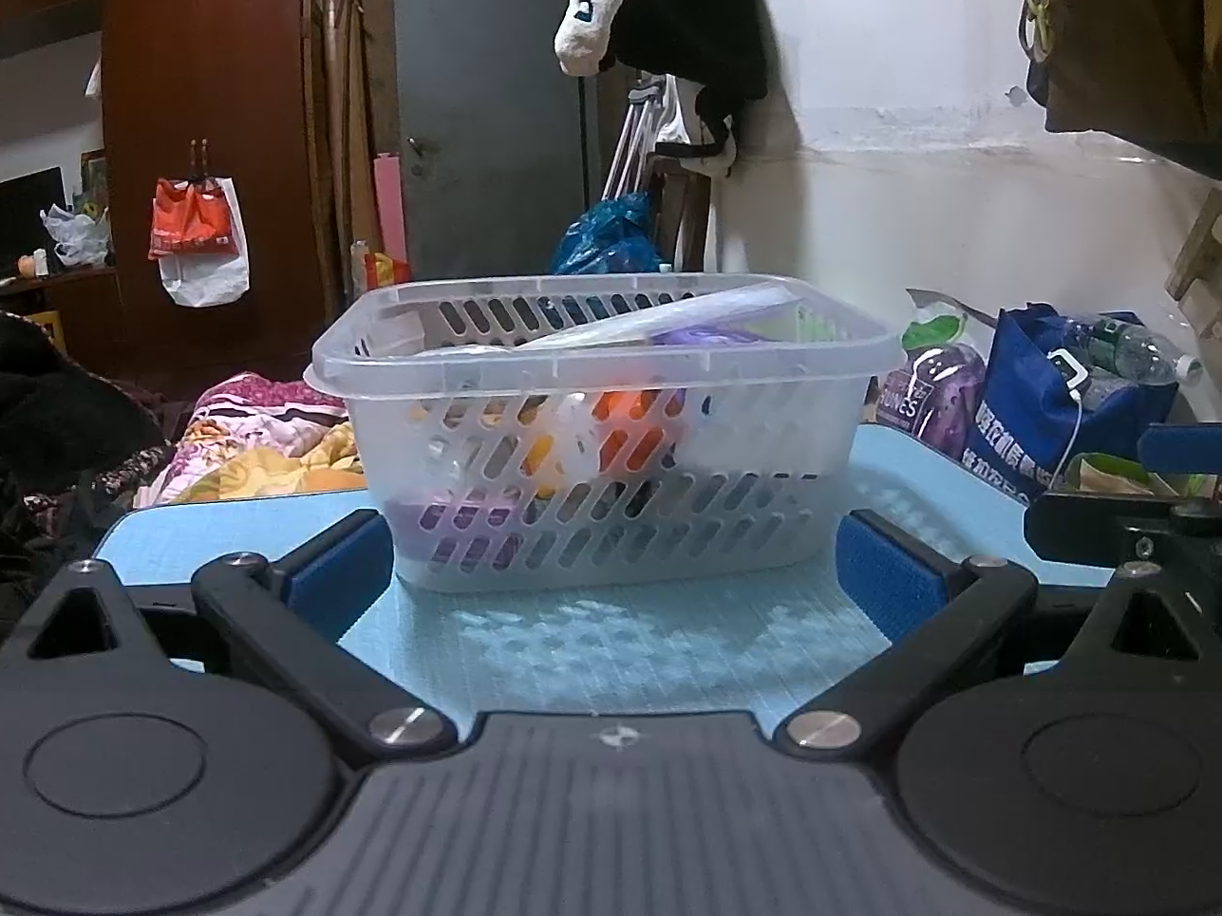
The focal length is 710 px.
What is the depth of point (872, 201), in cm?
117.3
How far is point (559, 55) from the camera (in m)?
1.293
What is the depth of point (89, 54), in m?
2.072
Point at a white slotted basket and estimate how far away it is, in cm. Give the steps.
Pixel: (610, 463)
Endpoints: (357, 439), (858, 420)
Size in pixels = √((858 − 357)² + (439 − 420)²) = 501 px
Actual size ≈ 24.2 cm
Distance = focal length × actual size / size in pixels = 710 × 24.2 / 501 = 34.3 cm
